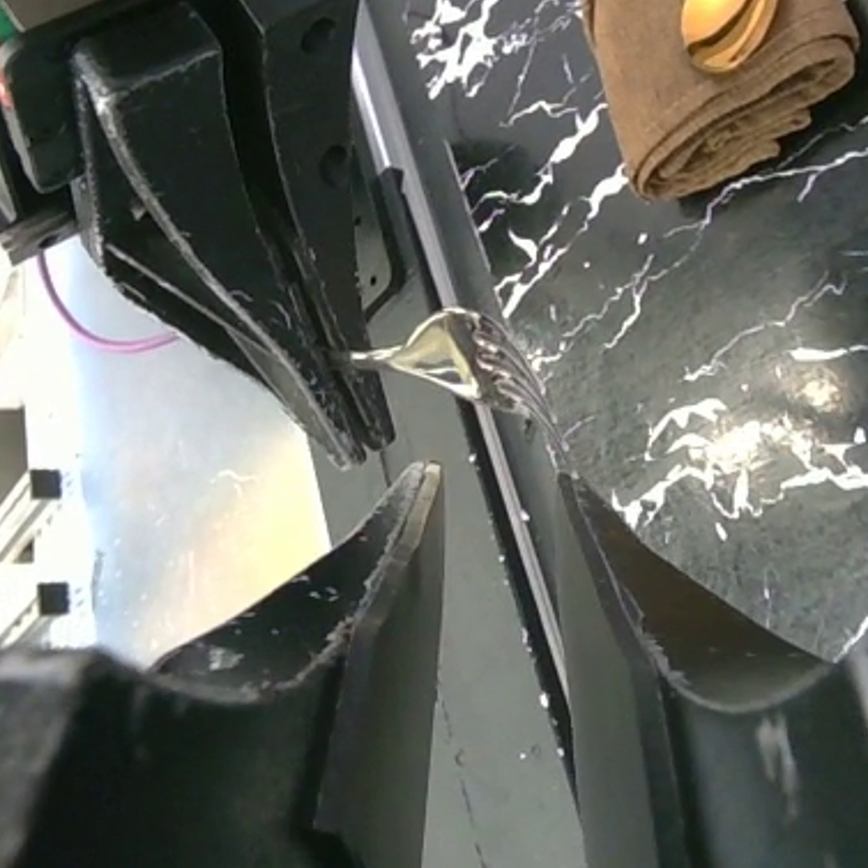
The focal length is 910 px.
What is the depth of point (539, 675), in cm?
38.1
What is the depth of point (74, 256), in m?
0.843
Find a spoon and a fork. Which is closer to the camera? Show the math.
Spoon: pixel (731, 3), depth ~ 31.6 cm
Fork: pixel (463, 353), depth ~ 18.1 cm
Compare the depths: 18.1 < 31.6
Closer: fork
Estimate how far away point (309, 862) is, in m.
0.065
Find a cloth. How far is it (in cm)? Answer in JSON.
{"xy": [694, 130], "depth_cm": 31.5}
